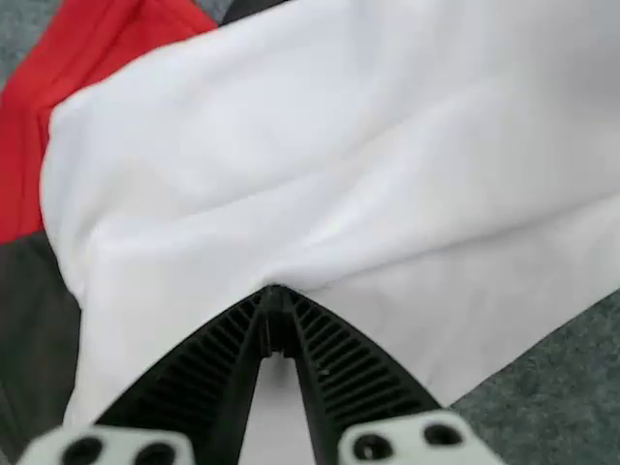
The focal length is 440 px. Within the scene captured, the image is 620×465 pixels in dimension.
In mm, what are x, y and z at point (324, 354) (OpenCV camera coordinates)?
(6, 29, 102)

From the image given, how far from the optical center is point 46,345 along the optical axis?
161mm

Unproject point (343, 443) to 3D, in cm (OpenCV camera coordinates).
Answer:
(0.8, 3.6, 7.4)

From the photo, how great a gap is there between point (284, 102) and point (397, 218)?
49 millimetres

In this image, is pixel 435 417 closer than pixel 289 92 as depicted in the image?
Yes

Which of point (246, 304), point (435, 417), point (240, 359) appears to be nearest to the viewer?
point (435, 417)

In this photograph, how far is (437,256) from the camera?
0.137 m

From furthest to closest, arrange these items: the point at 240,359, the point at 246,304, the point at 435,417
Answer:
the point at 246,304 > the point at 240,359 > the point at 435,417

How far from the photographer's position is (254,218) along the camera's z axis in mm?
136

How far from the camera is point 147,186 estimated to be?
0.452ft

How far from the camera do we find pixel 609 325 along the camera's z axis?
0.156 meters

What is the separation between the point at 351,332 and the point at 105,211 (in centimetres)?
8.5

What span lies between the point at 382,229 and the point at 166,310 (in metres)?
0.073

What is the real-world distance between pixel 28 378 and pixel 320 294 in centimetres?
11.5

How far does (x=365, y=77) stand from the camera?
5.17 inches

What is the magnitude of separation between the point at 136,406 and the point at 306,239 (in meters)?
0.068

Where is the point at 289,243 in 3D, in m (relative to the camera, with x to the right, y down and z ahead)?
(-0.002, 0.005, 0.136)

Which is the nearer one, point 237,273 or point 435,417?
point 435,417

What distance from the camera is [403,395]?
0.089 meters

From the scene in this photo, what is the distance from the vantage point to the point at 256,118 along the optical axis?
13.5cm

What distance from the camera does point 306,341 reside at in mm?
105

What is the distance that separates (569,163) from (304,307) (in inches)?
3.57
